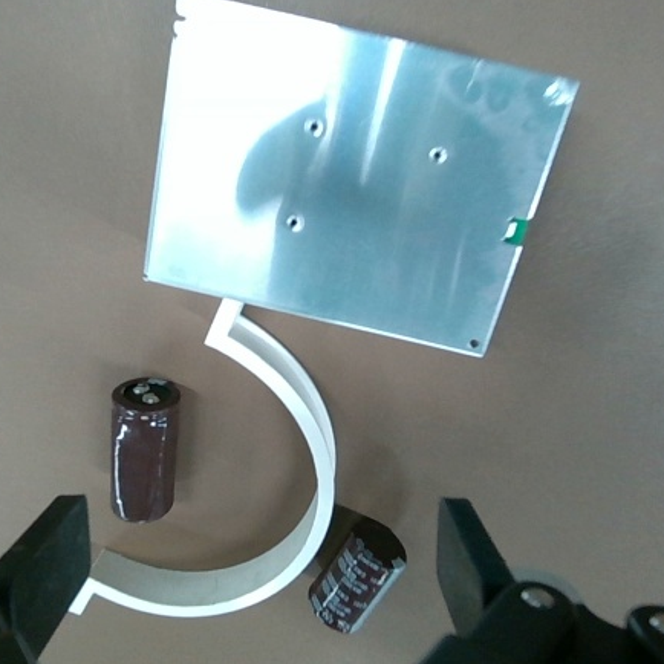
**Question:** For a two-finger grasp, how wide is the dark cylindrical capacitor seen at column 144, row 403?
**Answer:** My estimate is 1.1 inches.

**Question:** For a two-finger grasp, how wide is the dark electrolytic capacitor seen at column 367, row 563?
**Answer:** My estimate is 1.1 inches.

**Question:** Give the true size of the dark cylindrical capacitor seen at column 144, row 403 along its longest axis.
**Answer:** Around 2.6 inches, longest side.

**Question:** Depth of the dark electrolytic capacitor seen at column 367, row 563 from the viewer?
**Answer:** The depth is 10.6 inches.

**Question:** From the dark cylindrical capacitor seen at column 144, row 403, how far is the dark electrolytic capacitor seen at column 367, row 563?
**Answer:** About 4.9 inches apart.

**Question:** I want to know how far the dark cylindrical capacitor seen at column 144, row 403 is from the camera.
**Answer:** Roughly 10.3 inches.

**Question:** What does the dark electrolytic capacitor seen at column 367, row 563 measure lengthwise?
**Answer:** Roughly 2.1 inches at its longest.

